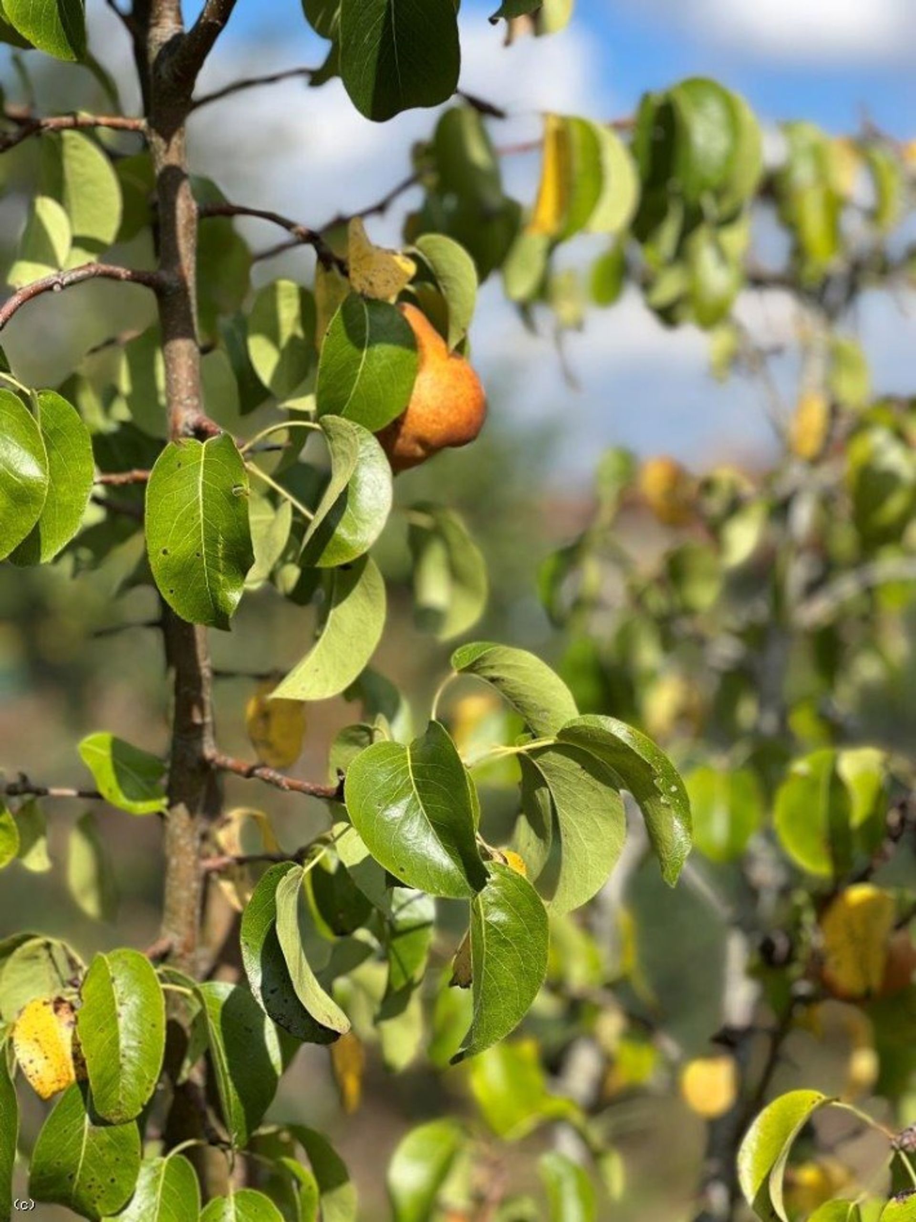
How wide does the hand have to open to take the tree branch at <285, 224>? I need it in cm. 0.5 centimetres
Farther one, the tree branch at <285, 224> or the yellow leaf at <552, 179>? the yellow leaf
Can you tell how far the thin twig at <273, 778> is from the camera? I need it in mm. 800 millimetres
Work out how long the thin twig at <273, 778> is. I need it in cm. 5.3 centimetres
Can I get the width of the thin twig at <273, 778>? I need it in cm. 0.6 centimetres
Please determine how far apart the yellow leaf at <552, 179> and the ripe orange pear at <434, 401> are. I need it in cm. 30.1 centimetres
